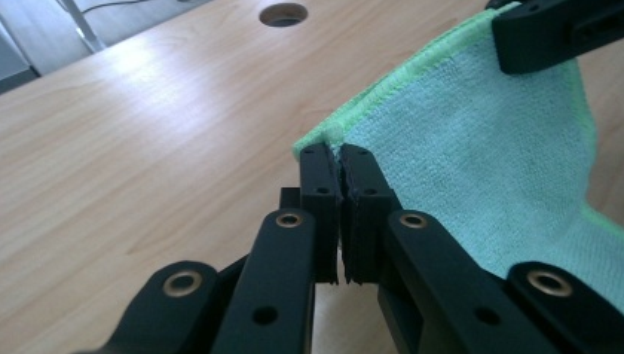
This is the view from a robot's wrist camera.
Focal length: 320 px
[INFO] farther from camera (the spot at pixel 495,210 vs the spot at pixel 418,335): spot at pixel 495,210
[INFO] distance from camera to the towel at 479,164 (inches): 4.7
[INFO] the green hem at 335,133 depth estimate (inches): 4.0
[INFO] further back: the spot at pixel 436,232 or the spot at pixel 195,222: spot at pixel 195,222
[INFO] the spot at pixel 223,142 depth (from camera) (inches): 8.6
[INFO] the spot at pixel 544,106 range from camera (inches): 5.1
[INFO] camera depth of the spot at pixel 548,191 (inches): 5.5
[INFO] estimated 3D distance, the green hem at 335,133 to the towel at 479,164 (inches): 2.3
